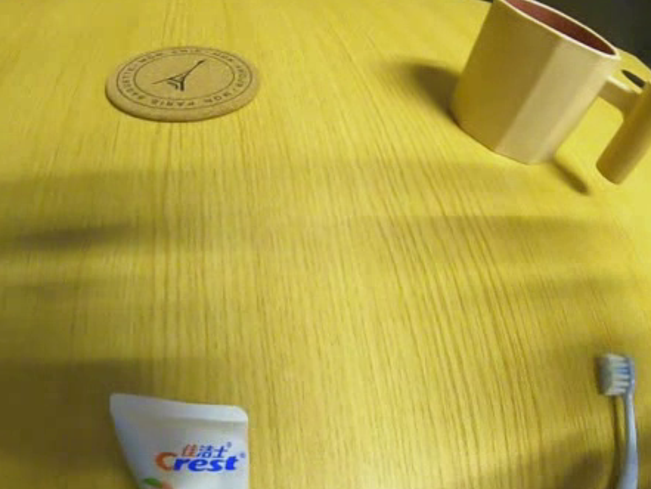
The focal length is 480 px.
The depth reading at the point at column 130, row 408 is 12.5 centimetres.
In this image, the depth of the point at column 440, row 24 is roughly 41.2 centimetres.
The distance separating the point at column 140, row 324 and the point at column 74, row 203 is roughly 7.6 centimetres.
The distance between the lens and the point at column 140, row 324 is 15.8 centimetres.
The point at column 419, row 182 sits 24.3 centimetres from the camera.
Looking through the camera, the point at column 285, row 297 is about 17.9 centimetres away.
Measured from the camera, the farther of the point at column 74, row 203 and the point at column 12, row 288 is the point at column 74, row 203.
